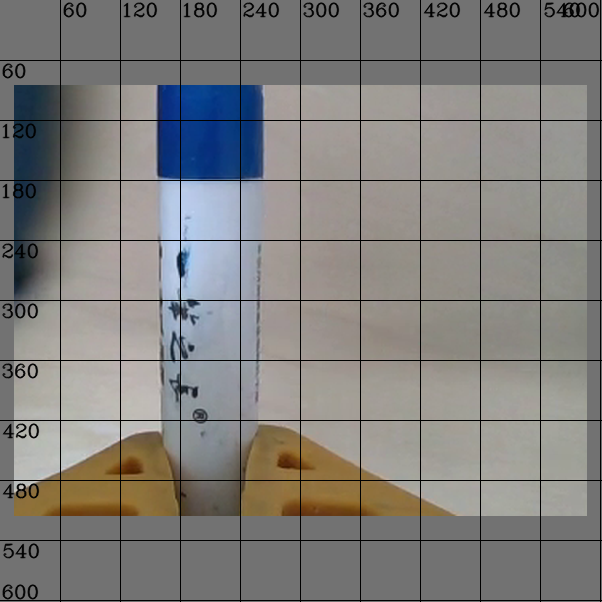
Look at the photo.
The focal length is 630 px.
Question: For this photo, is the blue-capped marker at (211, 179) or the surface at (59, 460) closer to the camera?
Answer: the blue-capped marker at (211, 179)

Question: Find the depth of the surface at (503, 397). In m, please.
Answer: 0.158 m

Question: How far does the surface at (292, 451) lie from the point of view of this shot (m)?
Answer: 0.085 m

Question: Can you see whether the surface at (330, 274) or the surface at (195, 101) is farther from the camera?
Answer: the surface at (330, 274)

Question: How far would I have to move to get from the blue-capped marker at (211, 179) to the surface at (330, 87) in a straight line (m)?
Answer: 0.098 m

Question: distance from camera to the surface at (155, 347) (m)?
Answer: 0.166 m

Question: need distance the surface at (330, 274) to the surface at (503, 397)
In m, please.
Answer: 0.049 m

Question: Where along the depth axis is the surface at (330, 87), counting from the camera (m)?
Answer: 0.157 m

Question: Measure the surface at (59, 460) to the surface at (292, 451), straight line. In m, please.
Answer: 0.111 m

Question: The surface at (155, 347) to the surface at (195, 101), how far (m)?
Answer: 0.108 m

